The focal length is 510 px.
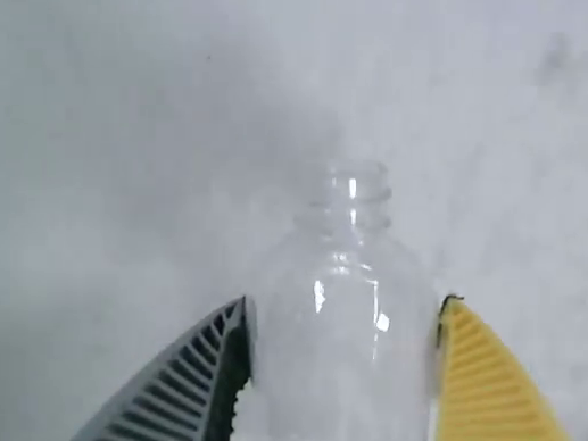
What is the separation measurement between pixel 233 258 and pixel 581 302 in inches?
4.75

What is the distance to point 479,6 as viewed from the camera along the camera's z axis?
0.575ft

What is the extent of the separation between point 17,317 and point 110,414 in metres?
0.106

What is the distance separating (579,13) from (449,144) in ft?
0.206

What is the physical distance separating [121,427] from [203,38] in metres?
0.131

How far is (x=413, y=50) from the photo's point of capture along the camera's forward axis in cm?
17.5

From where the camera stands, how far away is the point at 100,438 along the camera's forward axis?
82mm

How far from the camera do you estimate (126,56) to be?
17.5cm

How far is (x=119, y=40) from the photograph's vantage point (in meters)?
0.175

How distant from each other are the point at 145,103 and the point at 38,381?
0.100 meters

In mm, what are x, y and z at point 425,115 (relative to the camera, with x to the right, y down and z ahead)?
(45, -36, 175)

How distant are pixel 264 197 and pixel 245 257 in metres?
0.022

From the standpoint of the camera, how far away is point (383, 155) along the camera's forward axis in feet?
0.575

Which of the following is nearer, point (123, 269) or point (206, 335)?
point (206, 335)

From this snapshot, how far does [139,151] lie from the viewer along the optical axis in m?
0.175

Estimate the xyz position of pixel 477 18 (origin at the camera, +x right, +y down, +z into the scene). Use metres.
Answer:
(0.062, -0.068, 0.175)

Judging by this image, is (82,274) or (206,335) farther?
(82,274)

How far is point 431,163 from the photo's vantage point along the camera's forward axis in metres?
0.175

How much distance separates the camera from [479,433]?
0.087 m

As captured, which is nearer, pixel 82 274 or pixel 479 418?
pixel 479 418

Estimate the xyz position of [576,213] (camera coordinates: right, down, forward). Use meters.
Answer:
(0.097, -0.003, 0.175)
